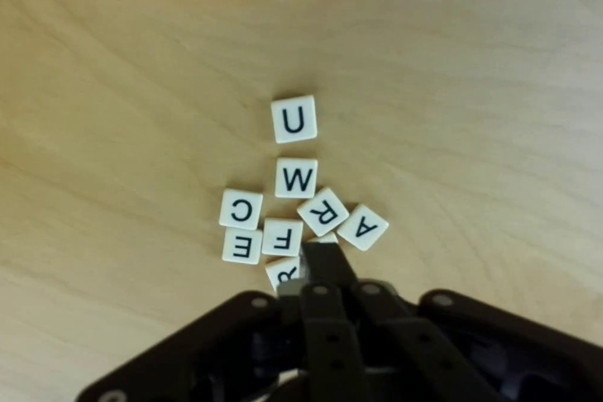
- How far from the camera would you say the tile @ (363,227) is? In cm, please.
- 21.3 centimeters
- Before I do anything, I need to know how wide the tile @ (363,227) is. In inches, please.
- 0.7 inches
